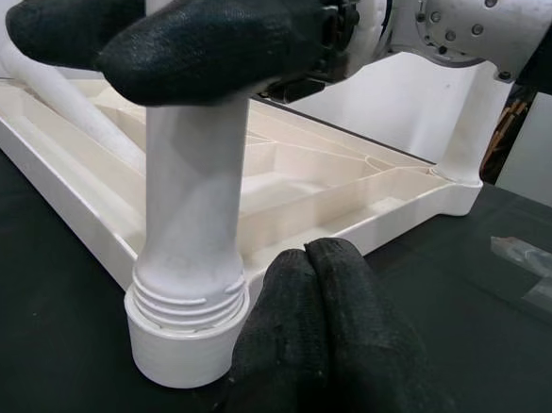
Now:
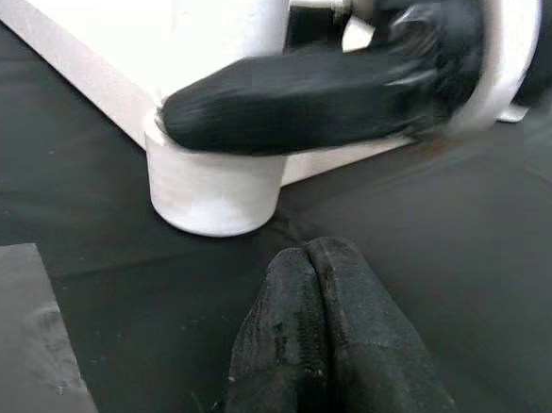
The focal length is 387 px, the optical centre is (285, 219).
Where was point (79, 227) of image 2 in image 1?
[43, 389]
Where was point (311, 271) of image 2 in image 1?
on the gripper
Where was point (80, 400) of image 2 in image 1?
out of view
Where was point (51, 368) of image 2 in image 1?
out of view
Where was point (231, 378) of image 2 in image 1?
on the gripper
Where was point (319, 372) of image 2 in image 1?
on the gripper
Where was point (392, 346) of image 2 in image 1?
on the gripper
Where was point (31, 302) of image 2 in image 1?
out of view
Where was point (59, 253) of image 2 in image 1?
out of view
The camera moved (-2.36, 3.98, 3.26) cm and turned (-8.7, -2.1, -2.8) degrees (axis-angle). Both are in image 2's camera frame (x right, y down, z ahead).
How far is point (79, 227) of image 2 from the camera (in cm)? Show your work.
In image 1: (43, 389)
Lens distortion: small
Corrected for the turn = (43, 389) rotated by (8.7, 2.1, 2.8) degrees = (68, 309)
Parallax in y = 309 - 227 = 82 px
Pixels from centre = 309 - 219 = 90 px
Depth = (focal length · move down - pixels from centre · move ahead) / parallax = (387 · 3.98 - 90 · 3.26) / 82 = (1540.26 - 293.4) / 82 = 1246.86 / 82 = 15.2 cm
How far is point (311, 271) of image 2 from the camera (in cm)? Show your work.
In image 1: it moves with the camera, so can't triangulate
Depth ≈ 7.6 cm
